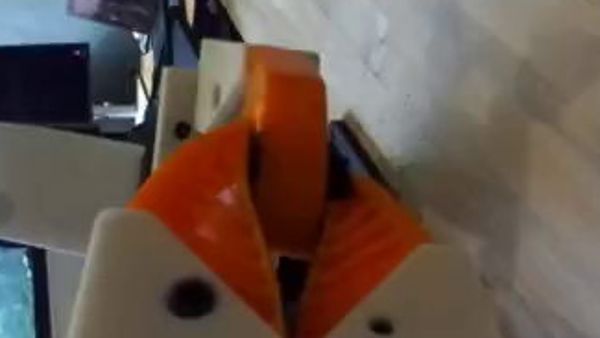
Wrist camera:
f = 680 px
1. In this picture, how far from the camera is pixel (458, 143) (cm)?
41.2 cm.
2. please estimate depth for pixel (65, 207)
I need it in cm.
33.6 cm.
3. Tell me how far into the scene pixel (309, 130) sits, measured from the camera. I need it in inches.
7.7 in.
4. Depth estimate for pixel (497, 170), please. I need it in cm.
38.0 cm.
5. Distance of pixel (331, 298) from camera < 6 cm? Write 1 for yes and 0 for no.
0
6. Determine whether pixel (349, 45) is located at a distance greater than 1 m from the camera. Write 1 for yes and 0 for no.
0
